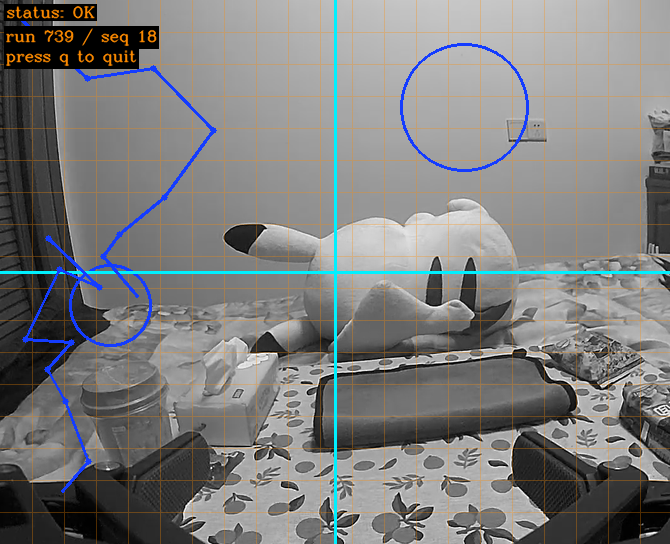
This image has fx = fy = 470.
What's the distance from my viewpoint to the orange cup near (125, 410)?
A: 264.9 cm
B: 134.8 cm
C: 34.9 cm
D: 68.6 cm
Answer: C
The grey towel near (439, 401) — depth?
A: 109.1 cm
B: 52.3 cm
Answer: B
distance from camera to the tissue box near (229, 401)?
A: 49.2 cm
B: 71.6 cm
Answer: A
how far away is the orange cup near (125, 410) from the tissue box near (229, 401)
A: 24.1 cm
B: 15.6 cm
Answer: B
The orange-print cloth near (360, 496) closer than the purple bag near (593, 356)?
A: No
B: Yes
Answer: B
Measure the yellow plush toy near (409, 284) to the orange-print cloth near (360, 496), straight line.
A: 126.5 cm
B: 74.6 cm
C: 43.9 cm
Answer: C
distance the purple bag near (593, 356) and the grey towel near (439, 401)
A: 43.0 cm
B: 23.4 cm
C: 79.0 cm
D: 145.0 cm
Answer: B
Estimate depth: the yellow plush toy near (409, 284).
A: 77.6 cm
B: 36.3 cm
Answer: A
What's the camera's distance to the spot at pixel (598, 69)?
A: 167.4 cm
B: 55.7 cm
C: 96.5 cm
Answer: A
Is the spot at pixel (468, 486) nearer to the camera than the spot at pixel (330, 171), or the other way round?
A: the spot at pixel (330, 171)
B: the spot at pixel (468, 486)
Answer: B
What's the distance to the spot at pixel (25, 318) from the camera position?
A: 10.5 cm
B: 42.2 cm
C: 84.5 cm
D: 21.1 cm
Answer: C
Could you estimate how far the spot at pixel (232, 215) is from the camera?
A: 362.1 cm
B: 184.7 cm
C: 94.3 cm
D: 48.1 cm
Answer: B
